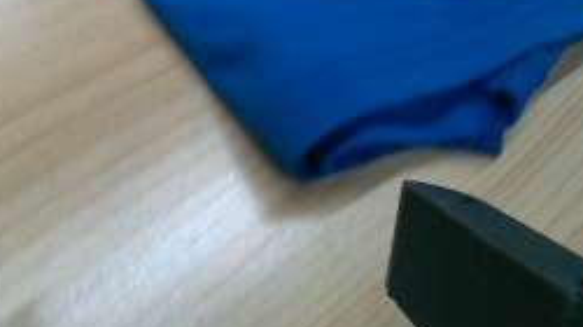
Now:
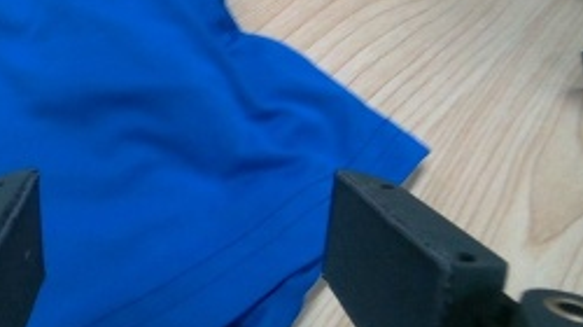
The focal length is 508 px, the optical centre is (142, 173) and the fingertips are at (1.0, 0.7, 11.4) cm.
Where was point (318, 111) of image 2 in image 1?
out of view
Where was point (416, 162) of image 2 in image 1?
out of view
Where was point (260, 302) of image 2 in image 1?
[505, 66]
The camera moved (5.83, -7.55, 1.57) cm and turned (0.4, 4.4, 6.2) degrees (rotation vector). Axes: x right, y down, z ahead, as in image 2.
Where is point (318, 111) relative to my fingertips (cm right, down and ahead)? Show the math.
Match in image 1: out of view, so can't triangulate
Depth ≈ 18.7 cm
Right of the camera = (x − centre x) × depth / focal length = (318 − 142) × 18.7 / 508 = 6.5 cm
Down from the camera = (y − centre y) × depth / focal length = (111 − 173) × 18.7 / 508 = -2.3 cm
From the fingertips = (right, down, depth) − fingertips = (6.5, -2.3, 18.7) − (1.0, 0.7, 11.4) = (5.5, -3.0, 7.3) cm
Between the fingers? no
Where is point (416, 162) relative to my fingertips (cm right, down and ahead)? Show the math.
Match in image 1: out of view, so can't triangulate
Depth ≈ 17.7 cm
Right of the camera = (x − centre x) × depth / focal length = (416 − 142) × 17.7 / 508 = 9.5 cm
Down from the camera = (y − centre y) × depth / focal length = (162 − 173) × 17.7 / 508 = -0.4 cm
From the fingertips = (right, down, depth) − fingertips = (9.5, -0.4, 17.7) − (1.0, 0.7, 11.4) = (8.5, -1.1, 6.3) cm
Between the fingers? no
